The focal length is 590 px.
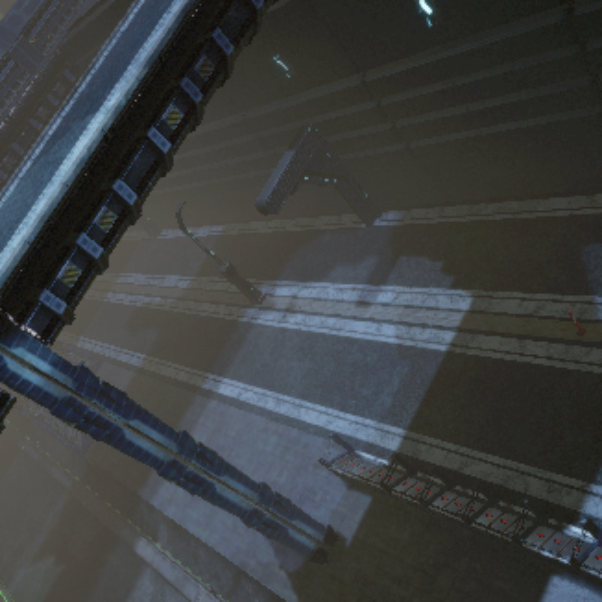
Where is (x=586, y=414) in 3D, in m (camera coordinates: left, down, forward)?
(-6.74, 2.87, 15.39)

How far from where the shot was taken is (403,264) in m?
22.5

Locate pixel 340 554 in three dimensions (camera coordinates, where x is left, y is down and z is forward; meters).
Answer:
(-1.07, 7.33, 16.60)

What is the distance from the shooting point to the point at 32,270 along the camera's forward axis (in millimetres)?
10423

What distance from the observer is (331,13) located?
1812 cm

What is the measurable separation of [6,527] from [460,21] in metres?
32.0

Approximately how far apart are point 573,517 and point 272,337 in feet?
43.7

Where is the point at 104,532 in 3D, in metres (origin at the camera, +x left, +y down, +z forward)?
(9.10, 10.72, 25.17)

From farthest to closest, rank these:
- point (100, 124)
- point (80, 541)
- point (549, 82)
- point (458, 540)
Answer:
1. point (80, 541)
2. point (549, 82)
3. point (458, 540)
4. point (100, 124)

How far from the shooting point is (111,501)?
85.6 ft

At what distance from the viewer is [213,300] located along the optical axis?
2917 cm

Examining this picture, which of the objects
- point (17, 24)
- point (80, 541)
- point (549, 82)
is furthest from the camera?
point (80, 541)

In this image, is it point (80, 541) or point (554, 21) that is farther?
point (80, 541)

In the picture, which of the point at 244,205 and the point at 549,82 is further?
the point at 244,205

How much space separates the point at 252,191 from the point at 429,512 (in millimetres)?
17966

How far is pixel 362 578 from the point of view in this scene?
15.8 meters

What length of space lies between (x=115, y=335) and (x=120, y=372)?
371 centimetres

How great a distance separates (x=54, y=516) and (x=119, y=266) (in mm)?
17451

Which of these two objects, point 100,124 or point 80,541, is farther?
point 80,541

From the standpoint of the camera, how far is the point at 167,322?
30.8 meters

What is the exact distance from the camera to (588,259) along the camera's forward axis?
18178 millimetres

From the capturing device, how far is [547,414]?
15.9 metres

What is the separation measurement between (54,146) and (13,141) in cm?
1417
